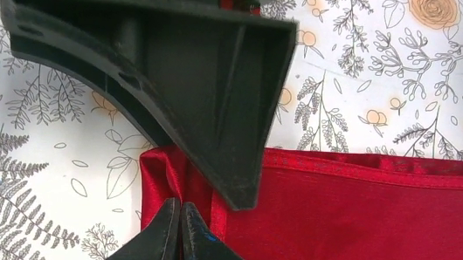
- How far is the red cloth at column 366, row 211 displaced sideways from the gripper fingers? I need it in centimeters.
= 9.4 to the right
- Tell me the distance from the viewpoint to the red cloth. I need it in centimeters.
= 17.2
